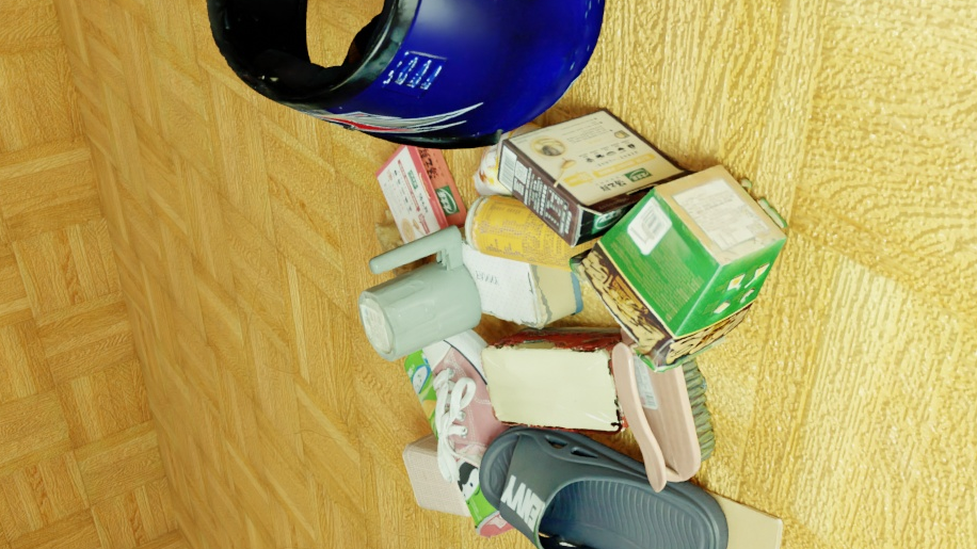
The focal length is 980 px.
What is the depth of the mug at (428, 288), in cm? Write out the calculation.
Edges: (360, 319), (471, 275)
Physical span across the view ≈ 12.3 cm
Apparent span = √((471 - 360)² + (319 - 275)²) = 119 px
Distance from the camera = focal length · physical span / apparent span = 980 · 12.3 / 119 = 101.3 cm
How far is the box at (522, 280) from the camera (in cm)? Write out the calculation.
Edges: (462, 262), (581, 291)
Physical span across the view ≈ 12.5 cm
Apparent span = √((581 - 462)² + (291 - 262)²) = 122 px
Distance from the camera = focal length · physical span / apparent span = 980 · 12.5 / 122 = 100.4 cm
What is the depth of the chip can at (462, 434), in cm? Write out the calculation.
Edges: (438, 342), (500, 534)
Physical span across the view ≈ 23.6 cm
Apparent span = √((500 - 438)² + (534 - 342)²) = 202 px
Distance from the camera = focal length · physical span / apparent span = 980 · 23.6 / 202 = 114.5 cm
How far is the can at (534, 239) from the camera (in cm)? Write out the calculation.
Edges: (465, 219), (592, 245)
Physical span across the view ≈ 11.8 cm
Apparent span = √((592 - 465)² + (245 - 219)²) = 130 px
Distance from the camera = focal length · physical span / apparent span = 980 · 11.8 / 130 = 89.0 cm
